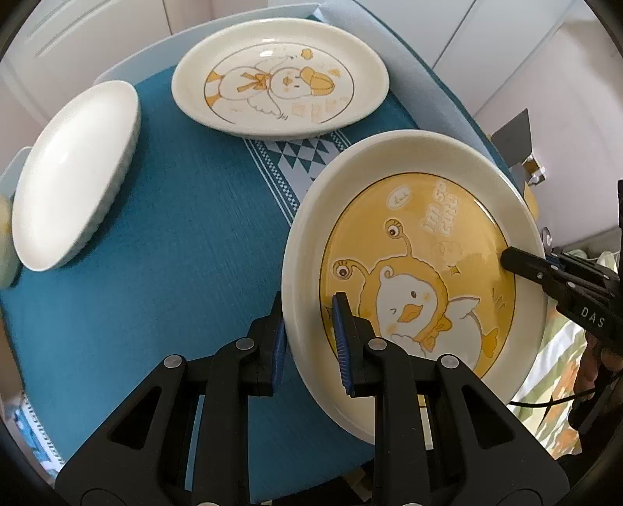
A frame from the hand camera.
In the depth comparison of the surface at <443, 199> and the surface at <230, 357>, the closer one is the surface at <230, 357>.
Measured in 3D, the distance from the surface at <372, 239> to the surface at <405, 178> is 0.05 meters.
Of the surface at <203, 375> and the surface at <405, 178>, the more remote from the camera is the surface at <405, 178>.
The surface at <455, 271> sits 0.15 meters from the camera.
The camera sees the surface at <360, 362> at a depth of 0.07 meters.
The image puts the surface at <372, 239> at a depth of 0.15 meters.
